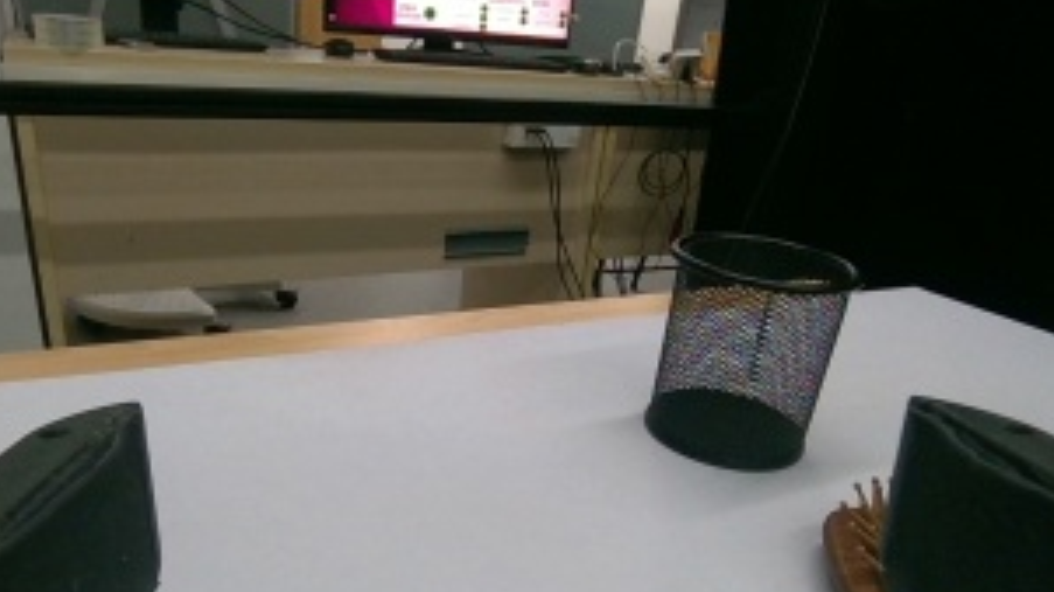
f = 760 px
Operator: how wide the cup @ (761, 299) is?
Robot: 76 millimeters
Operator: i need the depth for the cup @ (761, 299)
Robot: 339 millimeters
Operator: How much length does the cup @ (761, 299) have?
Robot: 125 millimeters
